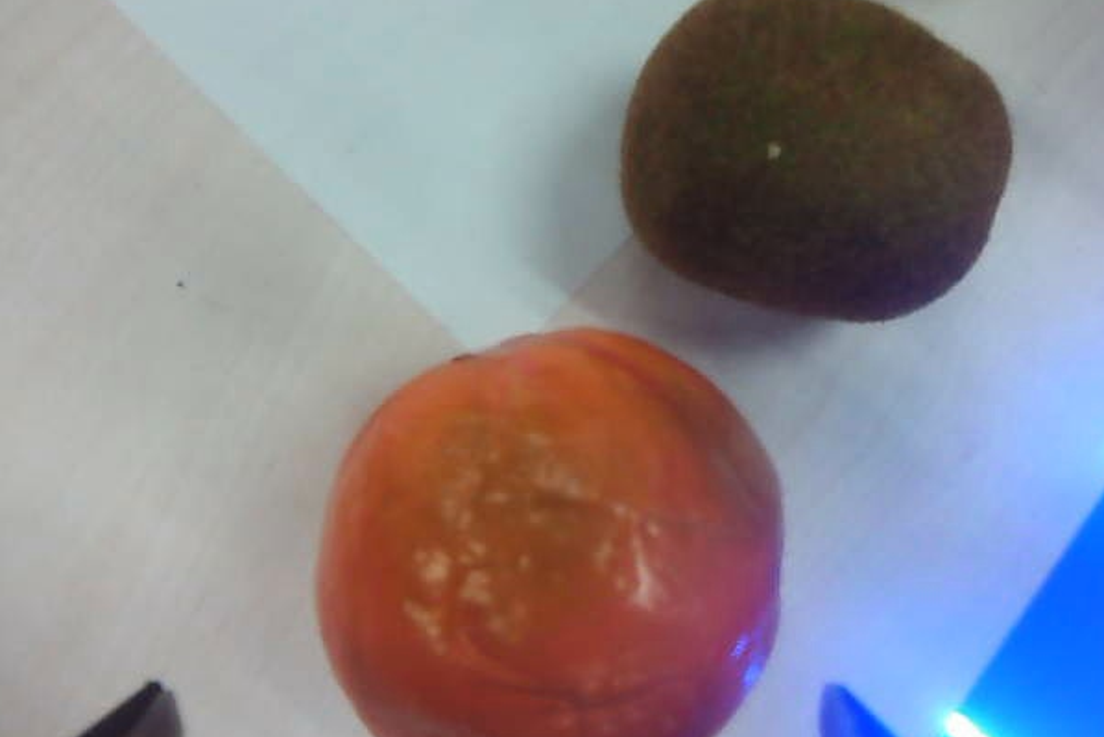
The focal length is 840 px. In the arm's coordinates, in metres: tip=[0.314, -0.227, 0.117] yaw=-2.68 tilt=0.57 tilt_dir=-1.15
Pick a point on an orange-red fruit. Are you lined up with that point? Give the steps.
Orange-red fruit: pixel (552, 543)
Going straight down, the gripper lands at: (502, 650)
Error right in the picture ~ 0.006 m
Error up in the picture ~ 0.014 m
Picture right, in the arm's axes = (cos(yaw), sin(yaw)) = (cos(-2.68), sin(-2.68)) = (-0.895, -0.445)
Picture up, in the arm's axes = (-sin(yaw), cos(yaw)) = (0.445, -0.895)
Move = error right * picture right + error up * picture up = 0.006 * (-0.895, -0.445) + 0.014 * (0.445, -0.895) = (0.001, -0.015) m
Target = tip + move = (0.314, -0.227) + (0.001, -0.015) = (0.315, -0.242) m
Length of the move = sqrt(0.001**2 + (-0.015)**2) = 0.015 m
Lined up (within 0.02 m)? 0.015 < 0.02, so yes
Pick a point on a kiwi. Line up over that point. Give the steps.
Kiwi: pixel (815, 152)
Going straight down, the gripper lands at: (502, 650)
Error right in the picture ~ 0.049 m
Error up in the picture ~ 0.076 m
Picture right, in the arm's axes = (cos(yaw), sin(yaw)) = (cos(-2.68), sin(-2.68)) = (-0.895, -0.445)
Picture up, in the arm's axes = (-sin(yaw), cos(yaw)) = (0.445, -0.895)
Move = error right * picture right + error up * picture up = 0.049 * (-0.895, -0.445) + 0.076 * (0.445, -0.895) = (-0.010, -0.090) m
Target = tip + move = (0.314, -0.227) + (-0.010, -0.090) = (0.304, -0.317) m
Length of the move = sqrt((-0.010)**2 + (-0.090)**2) = 0.091 m
Lined up before the move (within 0.02 m)? 0.091 >= 0.02, so no
